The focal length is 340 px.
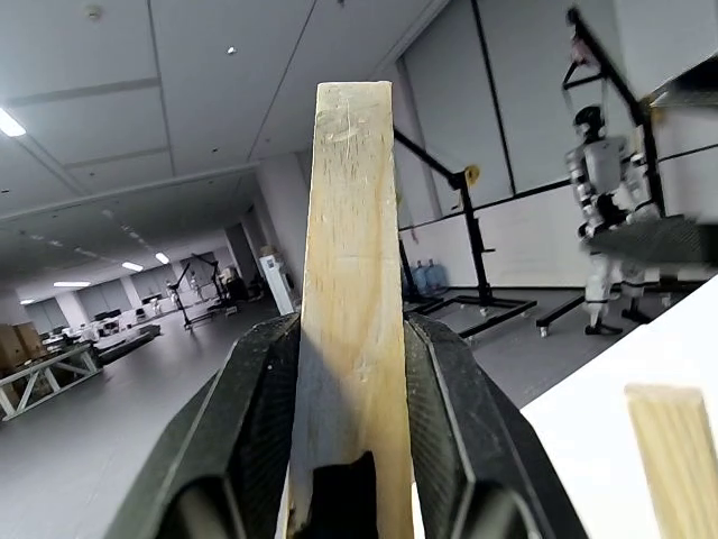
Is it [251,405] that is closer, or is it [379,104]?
[251,405]

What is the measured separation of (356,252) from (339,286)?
0.012 metres

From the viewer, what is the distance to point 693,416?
188mm

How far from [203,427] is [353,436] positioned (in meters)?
0.034

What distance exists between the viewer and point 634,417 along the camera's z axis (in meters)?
0.206

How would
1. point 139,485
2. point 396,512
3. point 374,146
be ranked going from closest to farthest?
point 139,485 → point 396,512 → point 374,146

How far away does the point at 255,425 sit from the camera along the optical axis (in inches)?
2.30

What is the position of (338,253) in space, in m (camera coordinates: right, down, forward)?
(-0.006, -0.012, 0.098)

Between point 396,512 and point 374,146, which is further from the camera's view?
point 374,146

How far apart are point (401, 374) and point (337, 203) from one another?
0.183ft

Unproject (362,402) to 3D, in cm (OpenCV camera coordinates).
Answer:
(0.1, 2.5, 8.0)

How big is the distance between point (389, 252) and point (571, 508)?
0.229 feet

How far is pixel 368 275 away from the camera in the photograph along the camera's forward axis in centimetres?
9.5

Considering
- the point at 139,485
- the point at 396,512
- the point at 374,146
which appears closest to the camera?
the point at 139,485

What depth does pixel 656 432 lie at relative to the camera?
199 mm

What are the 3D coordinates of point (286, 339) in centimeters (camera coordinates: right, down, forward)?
(-1.6, 1.0, 7.6)

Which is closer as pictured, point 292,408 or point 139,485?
point 139,485

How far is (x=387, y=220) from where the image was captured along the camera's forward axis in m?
0.104

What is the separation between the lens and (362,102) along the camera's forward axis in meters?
0.121

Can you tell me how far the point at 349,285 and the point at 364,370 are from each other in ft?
0.078

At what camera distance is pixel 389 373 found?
8.3cm

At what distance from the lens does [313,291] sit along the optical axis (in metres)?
0.093

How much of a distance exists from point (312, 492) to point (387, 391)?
1.04 inches
